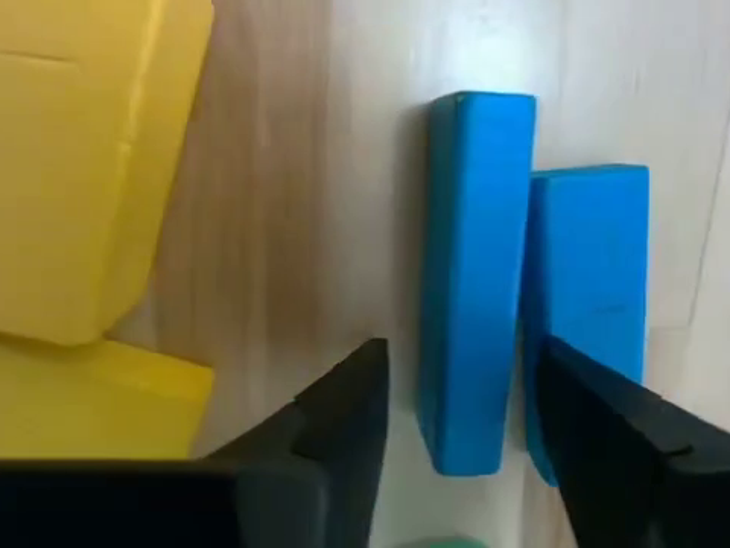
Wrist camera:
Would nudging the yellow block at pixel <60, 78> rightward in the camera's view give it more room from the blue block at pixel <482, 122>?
no

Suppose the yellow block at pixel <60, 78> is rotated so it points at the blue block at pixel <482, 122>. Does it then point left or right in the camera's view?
right

